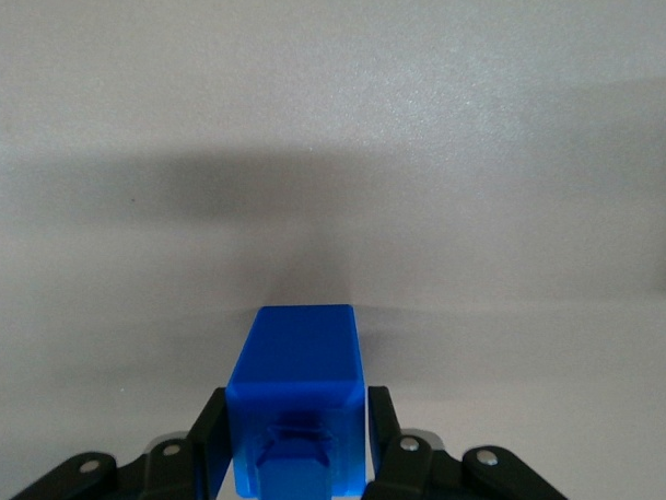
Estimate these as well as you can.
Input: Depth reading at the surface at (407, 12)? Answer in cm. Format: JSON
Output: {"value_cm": 16.9}
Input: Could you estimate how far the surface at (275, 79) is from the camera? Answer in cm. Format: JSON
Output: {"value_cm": 17.5}
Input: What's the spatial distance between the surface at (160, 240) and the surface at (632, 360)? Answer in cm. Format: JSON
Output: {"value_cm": 23.5}
